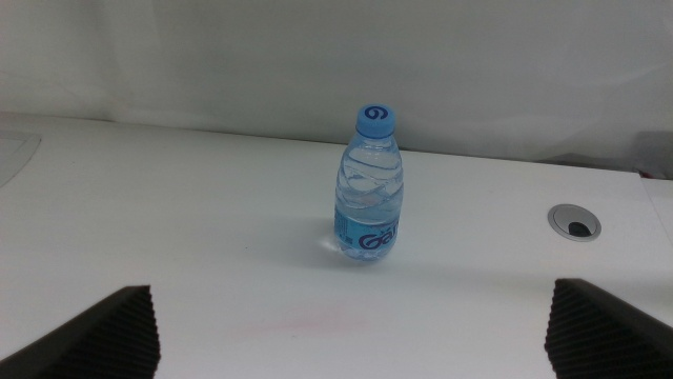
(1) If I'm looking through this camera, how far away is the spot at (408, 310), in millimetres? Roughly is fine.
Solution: ~447 millimetres
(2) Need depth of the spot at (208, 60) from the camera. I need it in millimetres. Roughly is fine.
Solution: ~574 millimetres
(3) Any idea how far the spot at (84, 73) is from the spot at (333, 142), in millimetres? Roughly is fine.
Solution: ~324 millimetres
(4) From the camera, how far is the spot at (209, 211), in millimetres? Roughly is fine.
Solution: ~527 millimetres
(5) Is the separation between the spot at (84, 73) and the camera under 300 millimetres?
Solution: No
